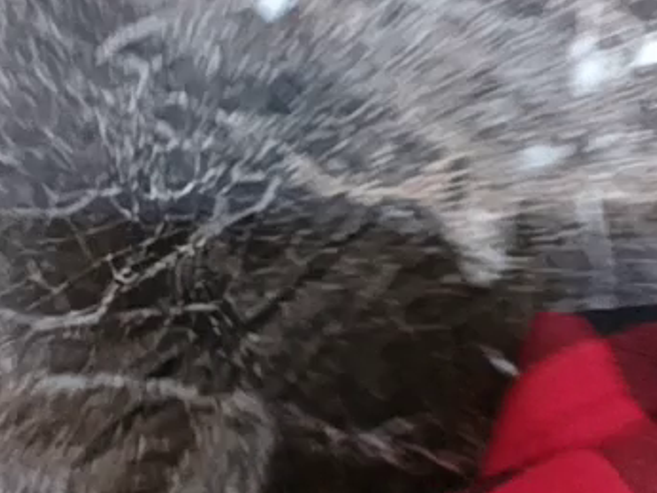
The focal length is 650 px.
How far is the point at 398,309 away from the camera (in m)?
0.126

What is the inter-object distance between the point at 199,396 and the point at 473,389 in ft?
0.180

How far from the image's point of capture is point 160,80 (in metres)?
0.119

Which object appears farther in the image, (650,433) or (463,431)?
(463,431)

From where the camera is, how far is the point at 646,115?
15.4 cm

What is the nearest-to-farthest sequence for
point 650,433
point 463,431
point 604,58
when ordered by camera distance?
1. point 650,433
2. point 463,431
3. point 604,58

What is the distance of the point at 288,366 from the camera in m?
0.118

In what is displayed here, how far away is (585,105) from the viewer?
148 millimetres

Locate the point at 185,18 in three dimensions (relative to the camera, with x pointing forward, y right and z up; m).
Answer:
(0.122, -0.029, 0.045)

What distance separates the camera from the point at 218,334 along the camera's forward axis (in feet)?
0.378

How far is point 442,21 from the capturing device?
0.139m

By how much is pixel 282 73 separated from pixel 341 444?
7.2 centimetres

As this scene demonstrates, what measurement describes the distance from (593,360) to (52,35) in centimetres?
12.2

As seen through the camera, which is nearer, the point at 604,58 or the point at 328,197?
the point at 328,197

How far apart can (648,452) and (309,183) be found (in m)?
0.080

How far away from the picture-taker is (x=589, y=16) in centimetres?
15.4

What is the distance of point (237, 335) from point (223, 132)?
38mm

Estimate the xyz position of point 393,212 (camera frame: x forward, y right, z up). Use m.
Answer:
(0.129, 0.013, 0.007)

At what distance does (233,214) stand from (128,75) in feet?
0.110

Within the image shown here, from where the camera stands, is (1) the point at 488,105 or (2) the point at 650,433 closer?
(2) the point at 650,433

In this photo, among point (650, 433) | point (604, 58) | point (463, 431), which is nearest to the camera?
point (650, 433)

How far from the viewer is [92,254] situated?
111 mm

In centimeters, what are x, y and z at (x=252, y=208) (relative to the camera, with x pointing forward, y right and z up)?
(12.1, -1.4, 0.7)
